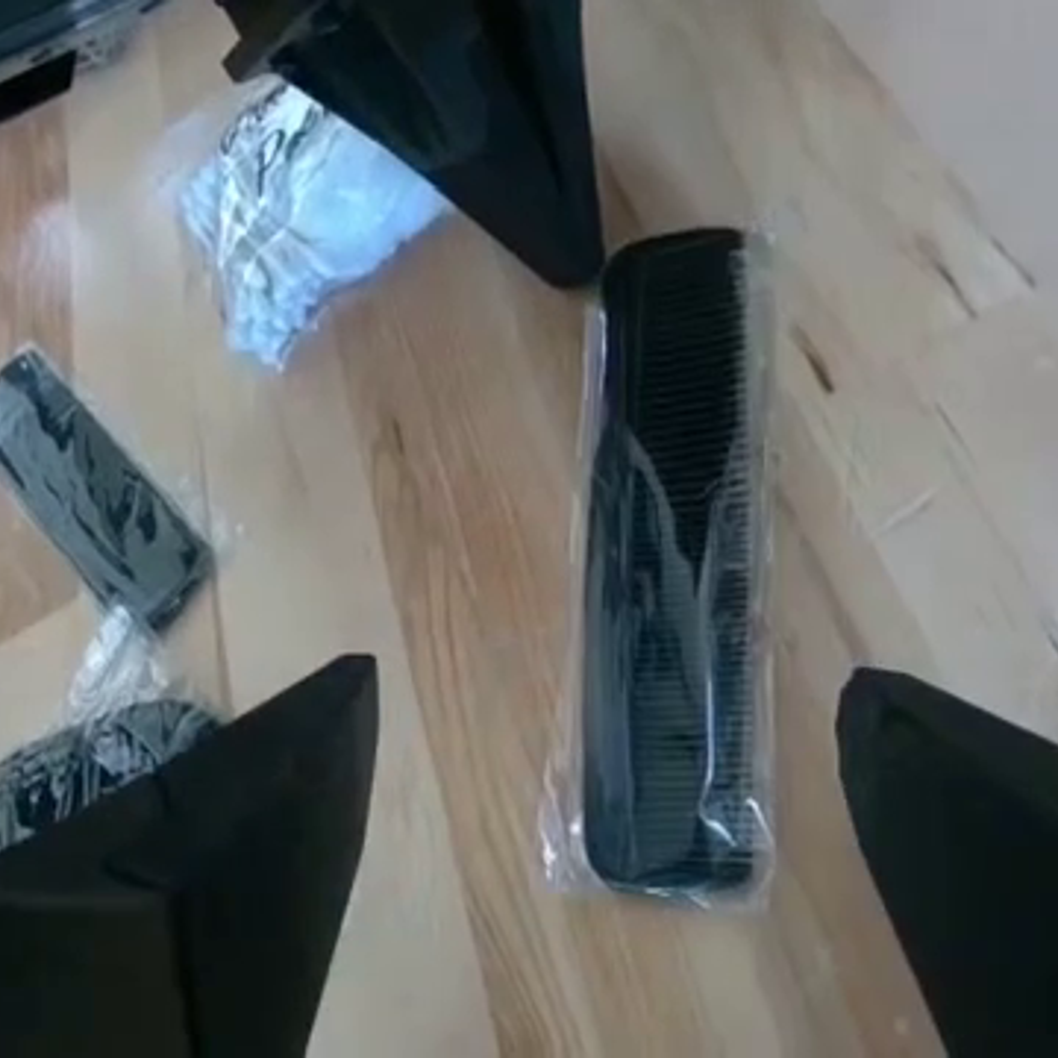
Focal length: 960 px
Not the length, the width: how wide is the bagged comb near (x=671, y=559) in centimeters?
3 cm
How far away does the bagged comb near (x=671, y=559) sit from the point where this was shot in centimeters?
17 cm
